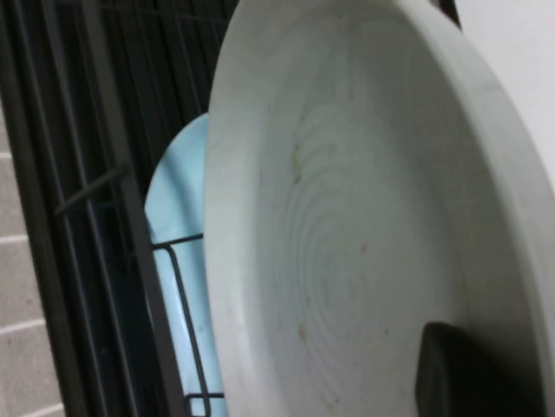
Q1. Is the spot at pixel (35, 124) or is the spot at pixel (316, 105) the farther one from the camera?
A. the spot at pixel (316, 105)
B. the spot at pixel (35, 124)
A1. B. the spot at pixel (35, 124)

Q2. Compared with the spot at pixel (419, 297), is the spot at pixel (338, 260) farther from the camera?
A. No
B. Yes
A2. B. Yes

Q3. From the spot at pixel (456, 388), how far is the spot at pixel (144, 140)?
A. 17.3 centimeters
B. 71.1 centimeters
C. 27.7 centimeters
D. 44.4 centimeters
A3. C. 27.7 centimeters

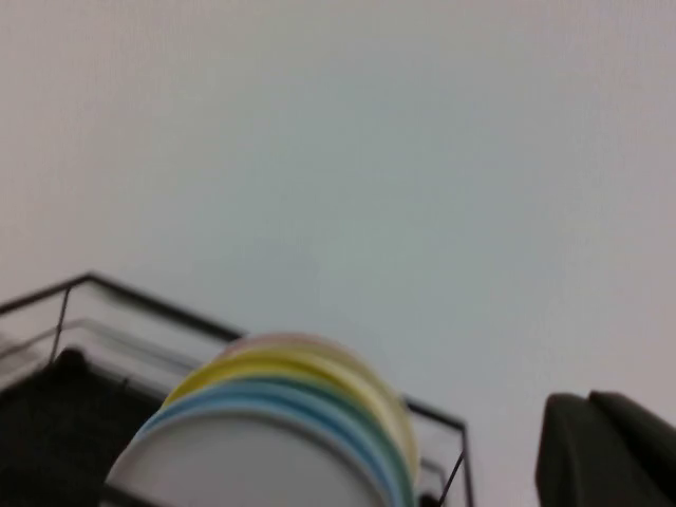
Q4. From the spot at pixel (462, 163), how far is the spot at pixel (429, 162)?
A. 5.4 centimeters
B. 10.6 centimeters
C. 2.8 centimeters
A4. C. 2.8 centimeters

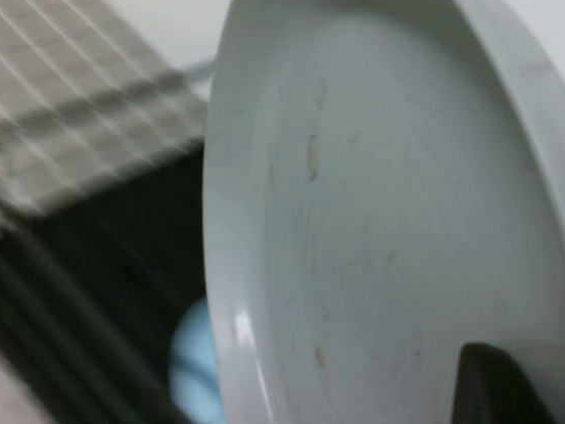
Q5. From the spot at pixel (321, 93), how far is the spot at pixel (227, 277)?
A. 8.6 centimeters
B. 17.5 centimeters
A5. A. 8.6 centimeters

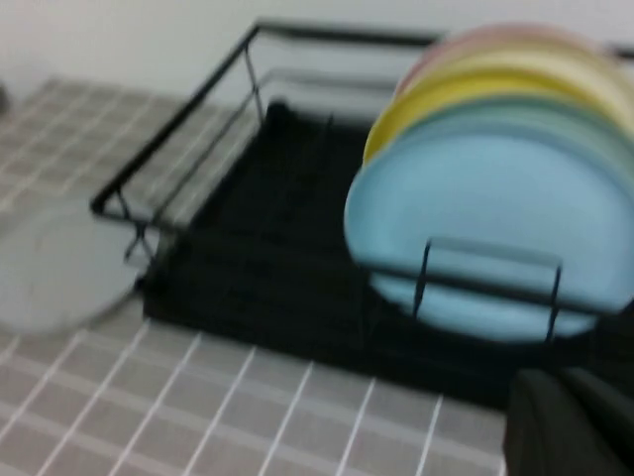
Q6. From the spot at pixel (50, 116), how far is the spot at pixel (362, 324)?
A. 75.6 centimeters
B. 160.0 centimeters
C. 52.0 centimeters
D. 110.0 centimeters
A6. C. 52.0 centimeters

